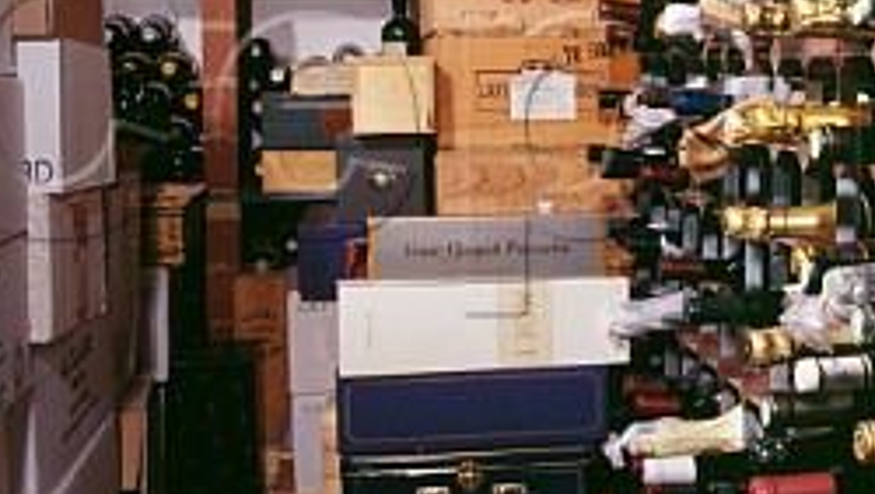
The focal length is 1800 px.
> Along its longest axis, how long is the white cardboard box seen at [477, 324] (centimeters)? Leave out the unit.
37.5
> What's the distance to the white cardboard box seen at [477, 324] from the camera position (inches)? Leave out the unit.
93.3
